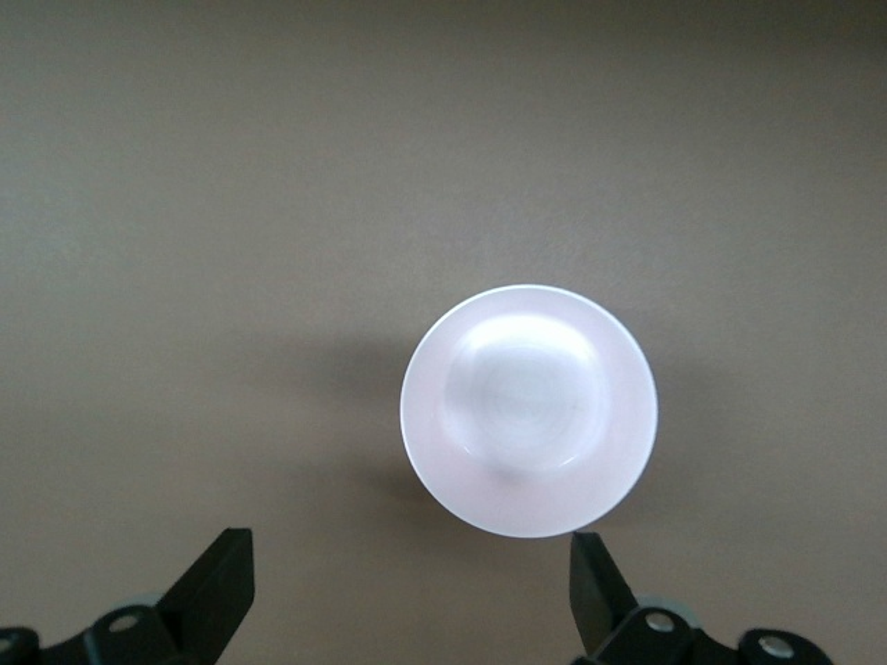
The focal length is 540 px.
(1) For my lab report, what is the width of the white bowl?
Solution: 4.9 inches
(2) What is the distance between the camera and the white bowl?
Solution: 11.9 inches
